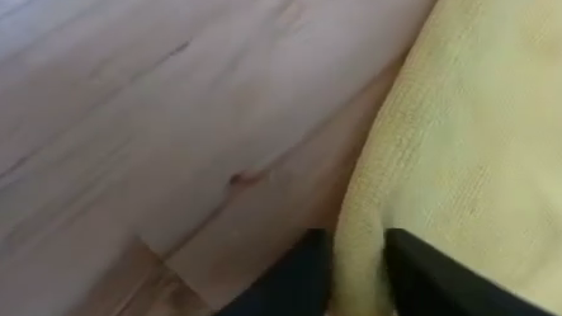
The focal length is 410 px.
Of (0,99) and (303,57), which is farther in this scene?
(303,57)

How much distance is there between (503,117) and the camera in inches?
4.70

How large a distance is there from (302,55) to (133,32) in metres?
0.04

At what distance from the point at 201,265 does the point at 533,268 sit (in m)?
0.11

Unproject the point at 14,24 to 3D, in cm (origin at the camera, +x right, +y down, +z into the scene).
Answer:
(-4.3, -2.2, 7.1)

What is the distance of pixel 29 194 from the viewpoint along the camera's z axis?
75 mm

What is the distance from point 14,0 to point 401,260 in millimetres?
86

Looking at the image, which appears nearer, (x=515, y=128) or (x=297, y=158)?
(x=297, y=158)

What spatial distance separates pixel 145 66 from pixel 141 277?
4.2cm

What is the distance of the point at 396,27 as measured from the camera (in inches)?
4.03

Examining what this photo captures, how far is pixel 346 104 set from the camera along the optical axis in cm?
10.1

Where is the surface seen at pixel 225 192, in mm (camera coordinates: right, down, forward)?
(-12, 8, 91)

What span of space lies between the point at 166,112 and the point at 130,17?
0.02 meters

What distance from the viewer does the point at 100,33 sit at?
0.08 meters

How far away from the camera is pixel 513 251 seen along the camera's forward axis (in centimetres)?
12.7

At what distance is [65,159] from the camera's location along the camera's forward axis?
0.252 ft

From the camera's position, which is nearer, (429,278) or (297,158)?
(429,278)

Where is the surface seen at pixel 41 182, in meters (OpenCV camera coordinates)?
(-0.042, 0.004, 0.076)

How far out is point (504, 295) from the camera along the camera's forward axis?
2.54 inches

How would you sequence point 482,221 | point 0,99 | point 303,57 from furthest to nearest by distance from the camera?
point 482,221 → point 303,57 → point 0,99

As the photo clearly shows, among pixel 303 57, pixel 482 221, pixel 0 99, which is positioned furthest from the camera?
pixel 482 221

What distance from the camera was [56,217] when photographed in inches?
3.05

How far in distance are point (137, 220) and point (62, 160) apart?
0.02 metres
